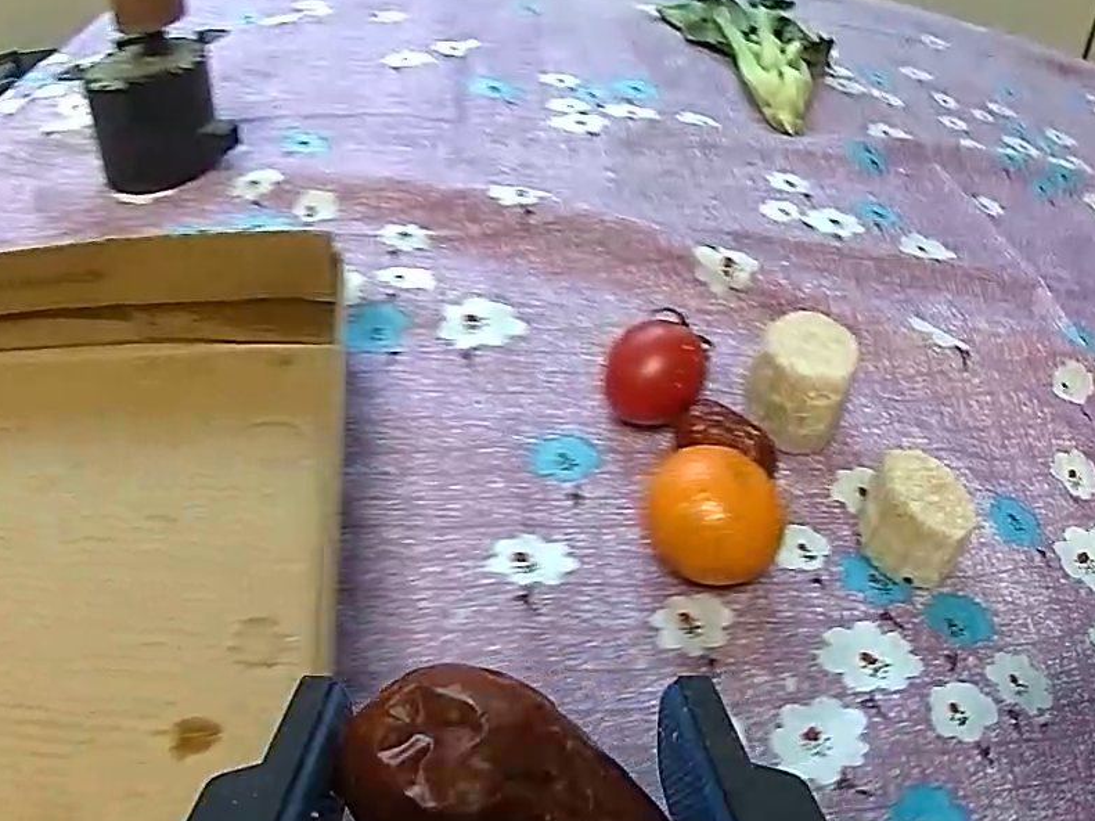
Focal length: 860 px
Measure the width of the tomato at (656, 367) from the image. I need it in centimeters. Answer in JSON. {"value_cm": 3.3}
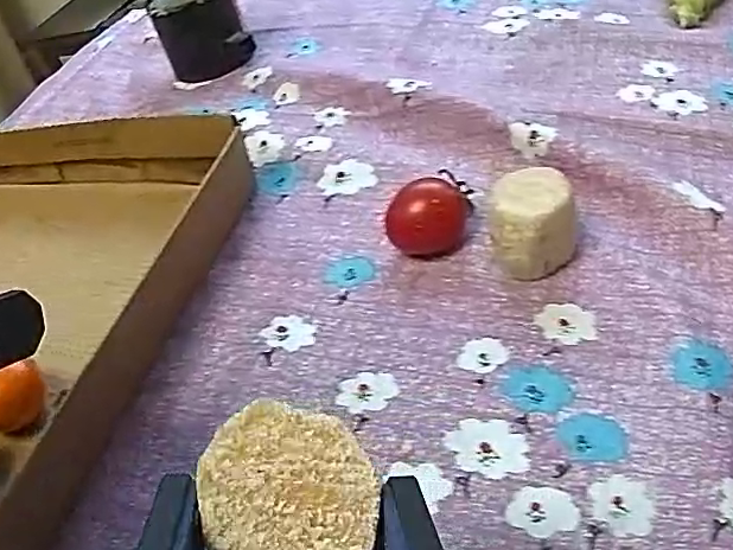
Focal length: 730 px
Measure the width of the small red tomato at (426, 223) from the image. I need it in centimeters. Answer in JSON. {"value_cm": 3.3}
